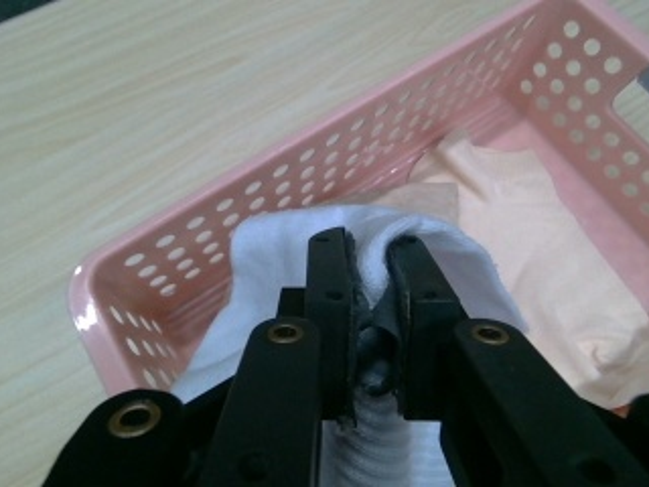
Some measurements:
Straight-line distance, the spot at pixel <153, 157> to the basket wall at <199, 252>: 0.099m.
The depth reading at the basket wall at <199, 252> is 0.221m.
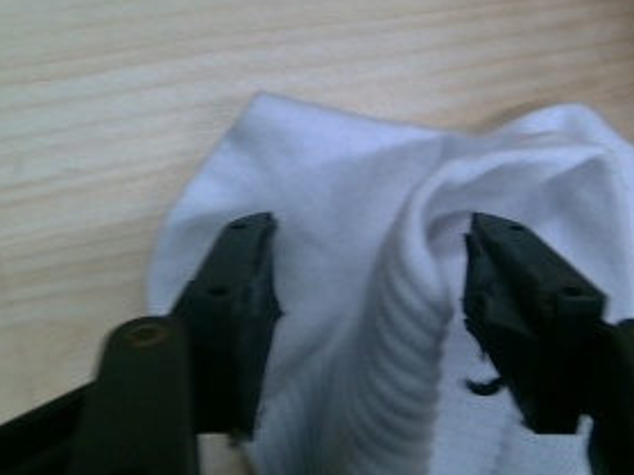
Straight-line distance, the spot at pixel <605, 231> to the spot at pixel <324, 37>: 0.082m.
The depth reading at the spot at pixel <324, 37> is 0.127m.
